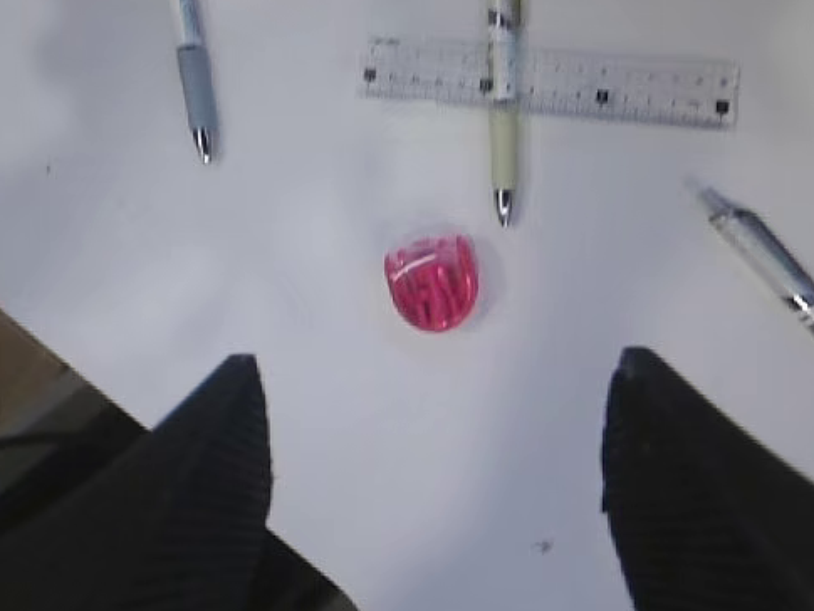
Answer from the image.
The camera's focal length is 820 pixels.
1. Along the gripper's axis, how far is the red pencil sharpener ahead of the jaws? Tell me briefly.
About 0.203 meters.
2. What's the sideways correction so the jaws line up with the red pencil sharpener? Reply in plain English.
0.004 meters right to line up with the red pencil sharpener.
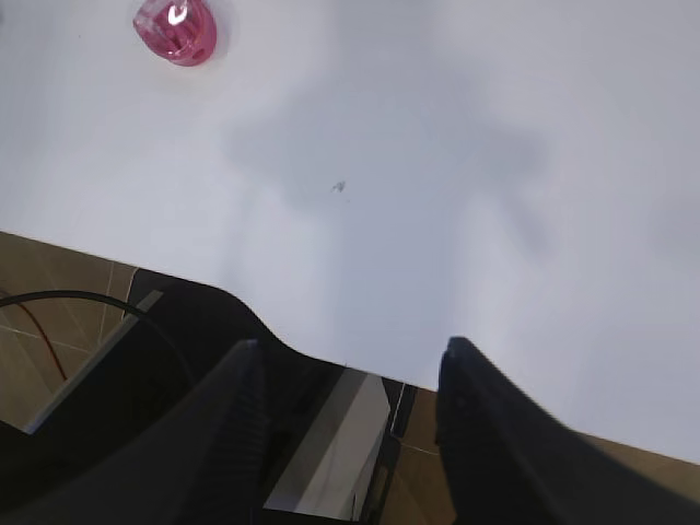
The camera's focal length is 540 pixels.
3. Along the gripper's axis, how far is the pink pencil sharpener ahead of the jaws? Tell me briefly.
About 0.205 meters.
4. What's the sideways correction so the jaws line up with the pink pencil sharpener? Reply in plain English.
0.085 meters left to line up with the pink pencil sharpener.
